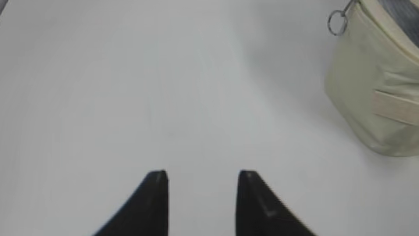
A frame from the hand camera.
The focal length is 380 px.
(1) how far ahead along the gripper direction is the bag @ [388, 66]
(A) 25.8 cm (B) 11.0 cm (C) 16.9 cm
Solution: A
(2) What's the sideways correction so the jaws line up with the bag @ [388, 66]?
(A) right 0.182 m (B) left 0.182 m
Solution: A
